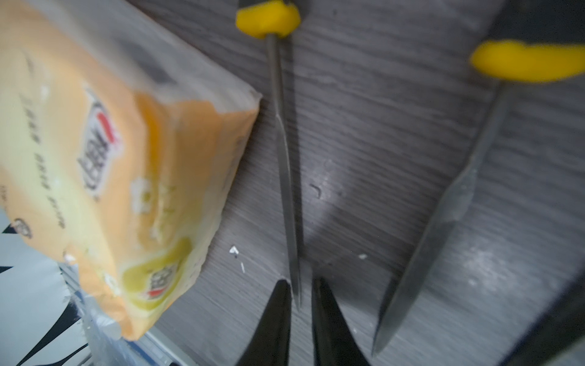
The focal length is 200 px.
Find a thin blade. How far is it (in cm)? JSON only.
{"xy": [273, 54], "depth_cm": 6.0}
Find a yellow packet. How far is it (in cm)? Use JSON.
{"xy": [126, 125], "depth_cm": 4.5}
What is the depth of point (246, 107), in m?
0.064
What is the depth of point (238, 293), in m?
0.118
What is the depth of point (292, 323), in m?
0.107
